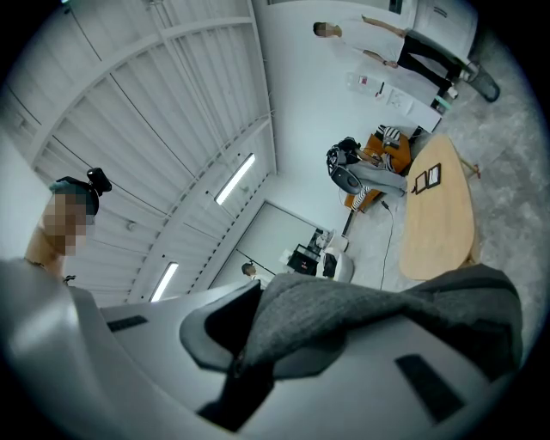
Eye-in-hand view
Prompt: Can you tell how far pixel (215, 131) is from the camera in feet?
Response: Approximately 5.2 ft.

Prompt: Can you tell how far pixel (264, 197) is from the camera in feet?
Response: Approximately 12.1 ft.

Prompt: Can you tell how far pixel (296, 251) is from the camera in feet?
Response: Approximately 9.0 ft.

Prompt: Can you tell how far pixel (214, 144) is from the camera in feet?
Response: Approximately 5.6 ft.

